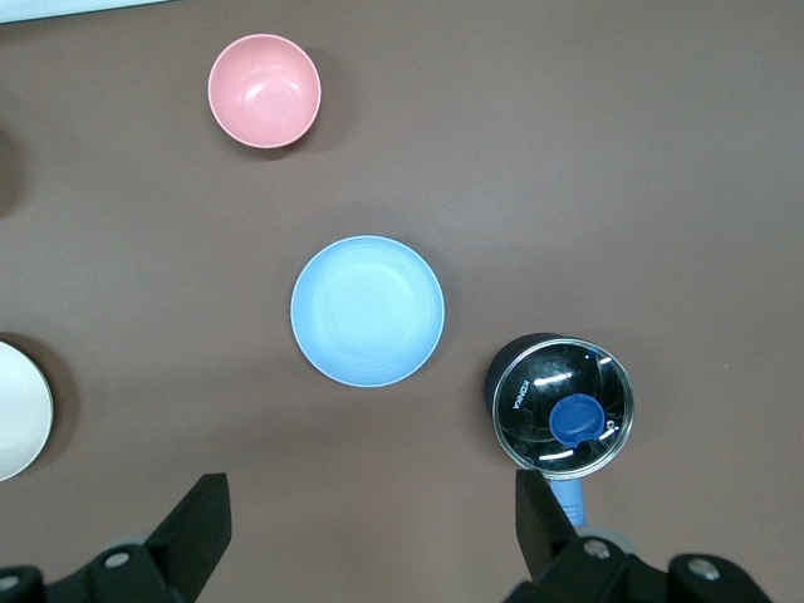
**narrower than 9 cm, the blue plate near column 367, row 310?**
No.

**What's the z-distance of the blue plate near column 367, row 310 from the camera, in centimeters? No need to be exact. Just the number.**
66

